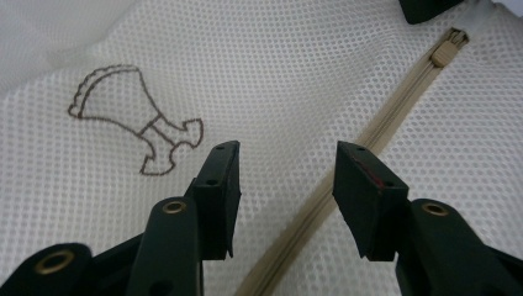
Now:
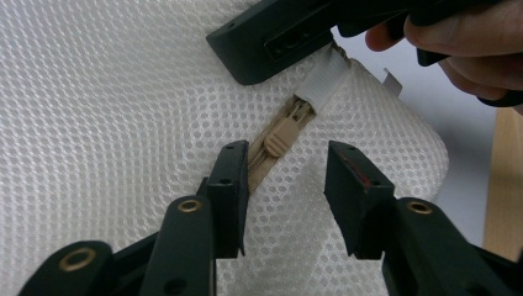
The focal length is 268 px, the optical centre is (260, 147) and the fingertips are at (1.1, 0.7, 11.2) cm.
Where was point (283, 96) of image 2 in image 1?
[443, 28]
